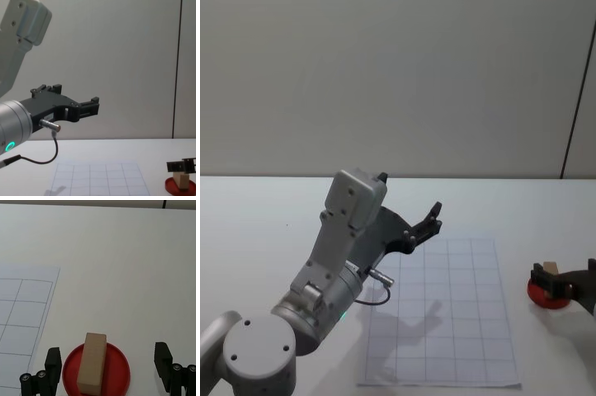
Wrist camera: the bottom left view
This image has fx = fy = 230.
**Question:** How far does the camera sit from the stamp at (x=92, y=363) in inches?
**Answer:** Approx. 7.8 inches.

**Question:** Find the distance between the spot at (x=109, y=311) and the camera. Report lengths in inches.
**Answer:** Approx. 11.0 inches.

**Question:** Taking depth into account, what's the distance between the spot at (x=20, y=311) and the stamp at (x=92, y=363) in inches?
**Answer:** Approx. 5.0 inches.

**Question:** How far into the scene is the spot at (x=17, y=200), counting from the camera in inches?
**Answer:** Approx. 16.0 inches.

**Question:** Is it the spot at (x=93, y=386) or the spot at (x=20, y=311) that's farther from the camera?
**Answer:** The spot at (x=20, y=311).

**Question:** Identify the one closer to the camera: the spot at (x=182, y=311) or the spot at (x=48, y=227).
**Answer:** The spot at (x=182, y=311).

